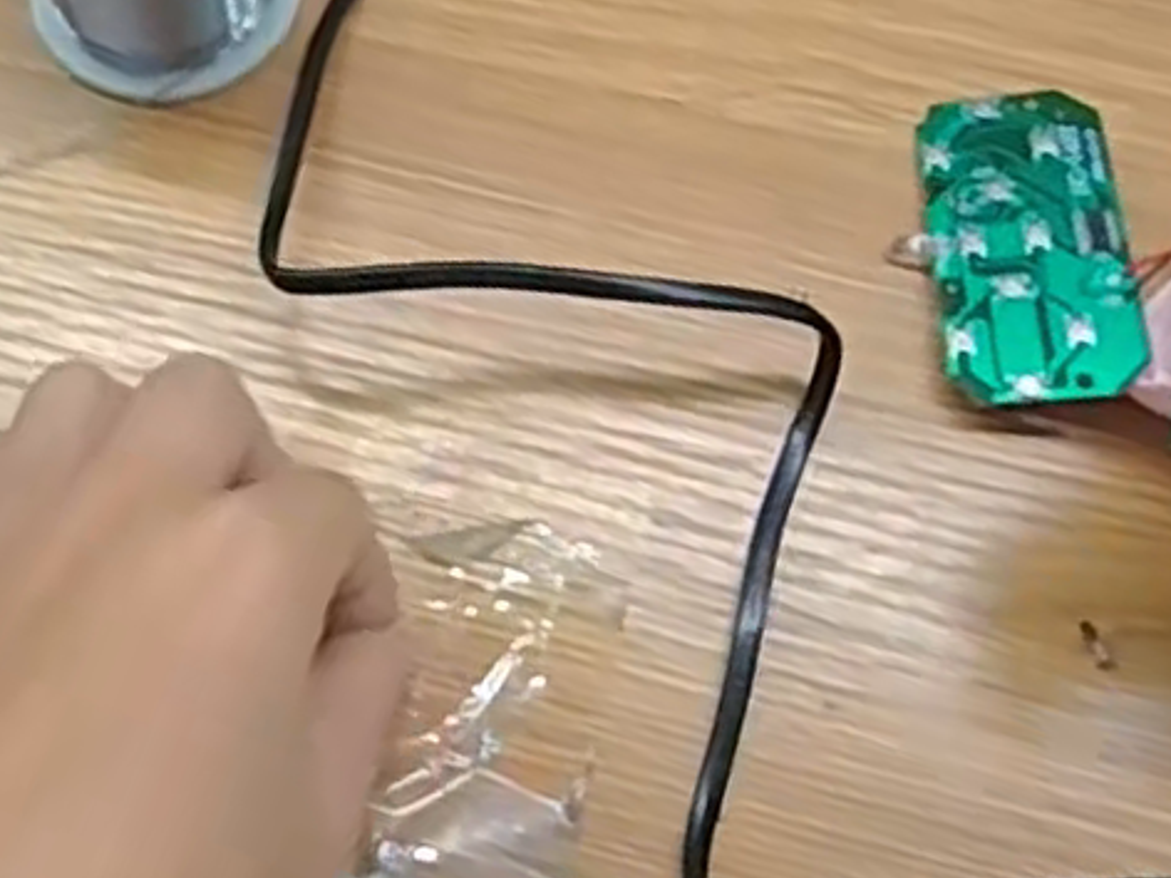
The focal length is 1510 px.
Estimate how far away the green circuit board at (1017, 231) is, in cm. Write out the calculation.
Opposite edges: (989, 97), (1058, 407)
Real size ≈ 6.6 cm
Size in the image = √((1058 − 989)² + (407 − 97)²) = 318 px
Distance from the camera = focal length × real size ÷ size in the image = 1510 × 6.6 ÷ 318 = 31.3 cm
